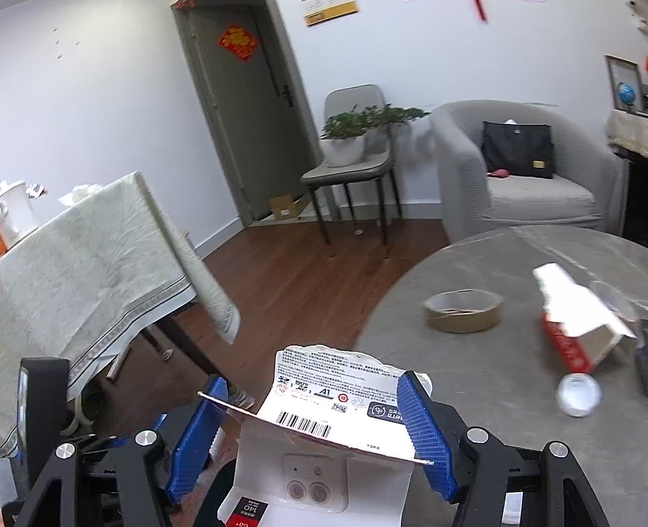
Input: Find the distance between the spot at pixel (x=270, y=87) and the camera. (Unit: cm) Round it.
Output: It's about 232 cm away.
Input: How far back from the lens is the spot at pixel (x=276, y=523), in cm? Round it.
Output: Looks like 9 cm.
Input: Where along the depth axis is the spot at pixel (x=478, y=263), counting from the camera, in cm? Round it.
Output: It's 30 cm away.
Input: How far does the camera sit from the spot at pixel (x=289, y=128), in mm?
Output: 2547 mm, roughly.
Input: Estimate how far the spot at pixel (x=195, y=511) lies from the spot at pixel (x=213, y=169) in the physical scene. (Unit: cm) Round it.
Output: approx 218 cm
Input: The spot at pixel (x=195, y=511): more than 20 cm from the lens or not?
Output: yes
